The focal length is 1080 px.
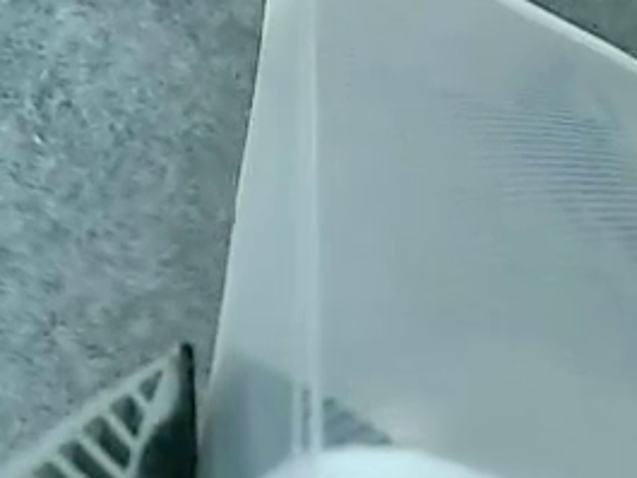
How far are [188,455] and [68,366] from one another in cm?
13.1

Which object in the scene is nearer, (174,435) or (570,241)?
(174,435)

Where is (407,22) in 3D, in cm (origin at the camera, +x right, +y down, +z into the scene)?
(2.0, -4.9, 24.9)

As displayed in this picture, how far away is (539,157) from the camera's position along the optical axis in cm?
25.2

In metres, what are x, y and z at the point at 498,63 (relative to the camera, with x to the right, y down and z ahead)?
(0.043, -0.041, 0.257)

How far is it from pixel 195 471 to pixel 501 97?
15.0cm

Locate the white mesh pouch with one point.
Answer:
(556, 289)

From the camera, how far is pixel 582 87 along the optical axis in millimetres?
263

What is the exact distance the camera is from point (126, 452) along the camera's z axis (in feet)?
0.38

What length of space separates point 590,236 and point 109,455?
161 mm

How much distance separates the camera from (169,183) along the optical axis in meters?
0.25

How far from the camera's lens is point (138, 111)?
24.8 centimetres

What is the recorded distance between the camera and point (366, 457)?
10.2cm

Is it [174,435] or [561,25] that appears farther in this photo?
[561,25]

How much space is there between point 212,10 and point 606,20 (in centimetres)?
9.6

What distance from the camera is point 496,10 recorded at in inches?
10.19

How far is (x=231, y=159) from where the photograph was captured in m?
0.25
